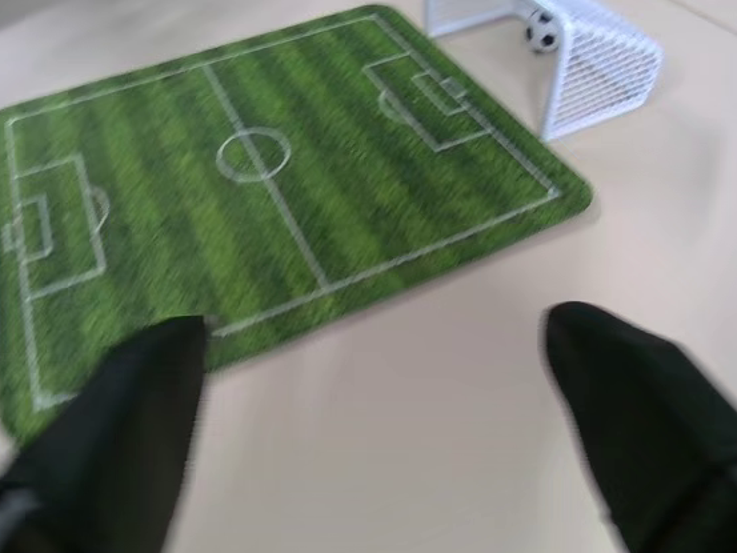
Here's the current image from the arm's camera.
Is the distance from the camera to point 360,8 greater than the distance to point 165,113? Answer in JSON.

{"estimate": true}

i need the depth for point 661,244
(Unit: metres) Answer in JSON.

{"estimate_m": 0.200}

Camera distance of the goal at 580,61 in metres? Answer in JSON.

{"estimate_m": 0.243}

delta depth the tiny black-and-white soccer ball at 543,31 vs point 295,232 in metres? Answer in JSON.

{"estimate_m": 0.070}

How far is the mat at 248,195 to the tiny black-and-white soccer ball at 543,31 in metres? Answer in JSON.

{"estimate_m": 0.182}

